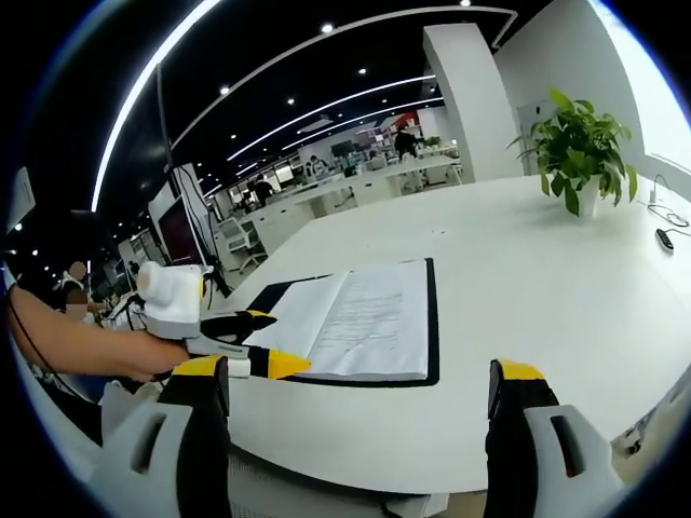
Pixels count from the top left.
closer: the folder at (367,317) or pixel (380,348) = Pixel (380,348).
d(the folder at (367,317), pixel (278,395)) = 19.7 cm.
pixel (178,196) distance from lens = 51.2 cm.
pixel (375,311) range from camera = 38.6 cm.
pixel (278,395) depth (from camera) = 29.1 cm.
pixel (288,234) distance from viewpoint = 281.3 cm.
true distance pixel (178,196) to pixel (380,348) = 68.2 cm.
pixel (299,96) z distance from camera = 364.9 cm.
